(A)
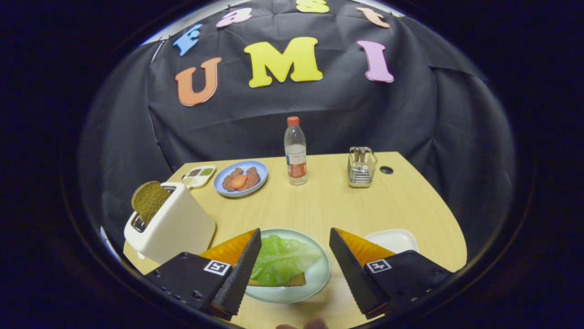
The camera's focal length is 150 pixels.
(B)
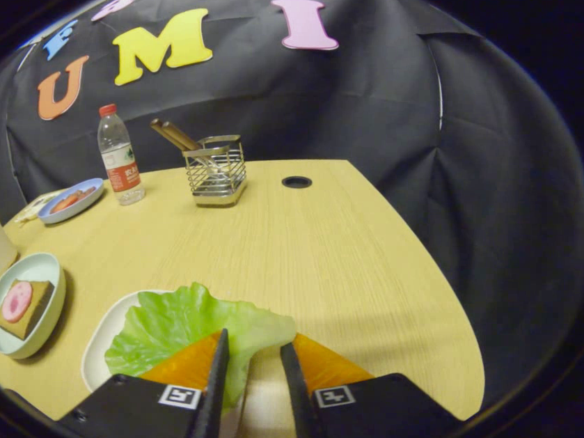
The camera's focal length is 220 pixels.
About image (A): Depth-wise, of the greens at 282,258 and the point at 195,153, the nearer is the greens at 282,258.
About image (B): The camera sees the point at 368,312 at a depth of 17cm.
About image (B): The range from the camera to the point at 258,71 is 51cm.
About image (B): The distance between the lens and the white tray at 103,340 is 11cm.
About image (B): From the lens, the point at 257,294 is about 19cm away.
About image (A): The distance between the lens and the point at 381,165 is 52cm.
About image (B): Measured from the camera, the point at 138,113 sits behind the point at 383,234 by 25cm.
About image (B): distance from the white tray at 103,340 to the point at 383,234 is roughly 33cm
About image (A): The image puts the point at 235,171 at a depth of 55cm.
